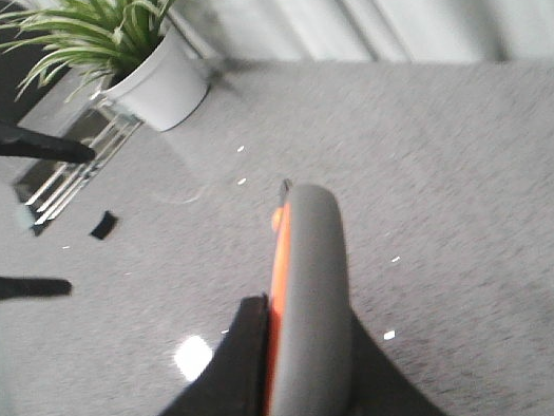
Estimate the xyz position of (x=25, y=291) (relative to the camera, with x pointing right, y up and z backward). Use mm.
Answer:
(-98, -33, -210)

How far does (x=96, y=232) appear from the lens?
86.1 cm

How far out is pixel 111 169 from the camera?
41.95 inches

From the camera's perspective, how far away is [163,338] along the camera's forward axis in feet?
1.927

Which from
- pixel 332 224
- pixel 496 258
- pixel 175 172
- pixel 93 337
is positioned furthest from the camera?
pixel 175 172

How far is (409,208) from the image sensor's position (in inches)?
18.57

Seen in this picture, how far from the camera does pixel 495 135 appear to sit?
46.2 cm

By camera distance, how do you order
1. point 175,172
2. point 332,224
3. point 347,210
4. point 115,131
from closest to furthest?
point 332,224 < point 347,210 < point 175,172 < point 115,131

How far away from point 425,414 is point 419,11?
1.759 feet

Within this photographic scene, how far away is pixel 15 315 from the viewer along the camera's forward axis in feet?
2.902

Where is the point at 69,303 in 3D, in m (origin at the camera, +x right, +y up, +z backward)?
(-0.308, -0.141, -0.789)

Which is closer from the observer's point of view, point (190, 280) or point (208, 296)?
point (208, 296)

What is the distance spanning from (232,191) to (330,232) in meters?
0.614

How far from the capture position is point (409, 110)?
564 mm

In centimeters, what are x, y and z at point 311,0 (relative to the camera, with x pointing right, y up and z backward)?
(4.4, 26.3, -65.1)

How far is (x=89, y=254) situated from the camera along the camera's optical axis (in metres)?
0.856

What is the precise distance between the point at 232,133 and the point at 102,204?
1.028 ft

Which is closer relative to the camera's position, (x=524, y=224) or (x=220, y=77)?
(x=524, y=224)

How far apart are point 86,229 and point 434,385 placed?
0.738m

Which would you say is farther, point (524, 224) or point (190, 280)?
point (190, 280)

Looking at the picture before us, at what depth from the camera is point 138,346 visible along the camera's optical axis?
60.6 cm

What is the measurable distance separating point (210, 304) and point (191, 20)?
65.1 centimetres

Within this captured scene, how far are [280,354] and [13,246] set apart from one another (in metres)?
1.182
